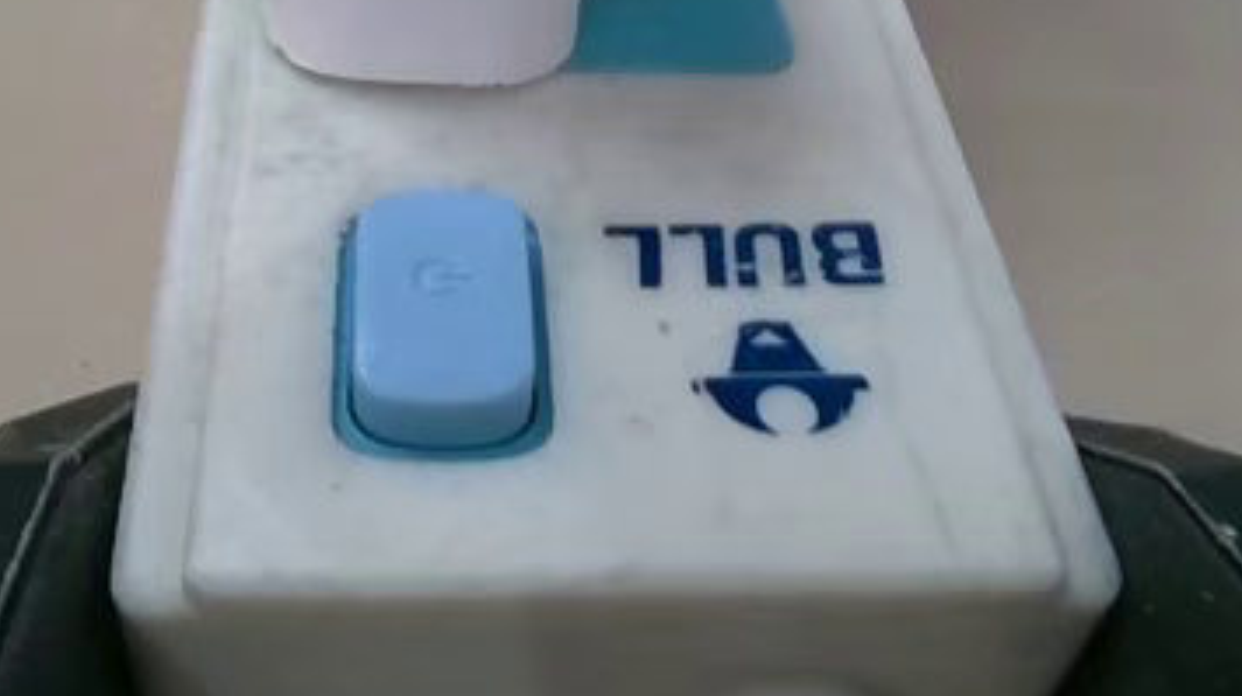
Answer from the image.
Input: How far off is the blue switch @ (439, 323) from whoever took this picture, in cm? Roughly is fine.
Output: 8 cm
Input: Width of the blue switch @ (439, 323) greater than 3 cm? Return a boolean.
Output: false
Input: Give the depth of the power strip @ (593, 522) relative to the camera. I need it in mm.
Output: 75 mm
